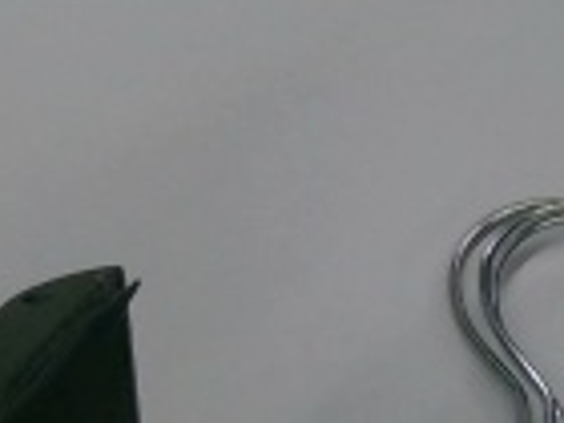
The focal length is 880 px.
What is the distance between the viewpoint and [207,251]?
0.644ft

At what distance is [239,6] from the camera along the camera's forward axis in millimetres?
242

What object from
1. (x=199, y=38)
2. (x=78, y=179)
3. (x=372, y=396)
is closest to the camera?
(x=372, y=396)

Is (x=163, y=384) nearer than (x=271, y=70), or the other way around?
(x=163, y=384)

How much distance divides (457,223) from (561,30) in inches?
2.75

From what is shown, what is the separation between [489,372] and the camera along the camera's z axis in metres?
0.173

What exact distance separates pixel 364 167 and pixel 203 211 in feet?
0.127

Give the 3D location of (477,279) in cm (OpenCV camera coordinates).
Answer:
(4.3, 1.5, 18.6)

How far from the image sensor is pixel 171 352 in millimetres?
182

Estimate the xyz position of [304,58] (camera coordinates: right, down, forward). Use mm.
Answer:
(7, -39, 228)

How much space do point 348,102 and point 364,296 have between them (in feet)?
0.182

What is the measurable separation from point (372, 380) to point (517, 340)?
0.104 feet

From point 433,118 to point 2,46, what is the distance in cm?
11.3

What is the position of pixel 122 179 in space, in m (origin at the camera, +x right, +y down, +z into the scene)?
(-0.036, -0.007, 0.210)

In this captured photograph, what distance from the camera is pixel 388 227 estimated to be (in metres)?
0.196

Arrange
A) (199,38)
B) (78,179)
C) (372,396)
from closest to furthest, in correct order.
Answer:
(372,396) < (78,179) < (199,38)

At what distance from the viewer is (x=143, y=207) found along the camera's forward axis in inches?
8.07

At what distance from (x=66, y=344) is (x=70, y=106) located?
147 millimetres

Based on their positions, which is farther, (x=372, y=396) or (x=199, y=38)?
(x=199, y=38)

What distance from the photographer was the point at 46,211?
206 millimetres

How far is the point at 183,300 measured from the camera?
19.0cm

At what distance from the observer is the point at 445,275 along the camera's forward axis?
0.614 ft
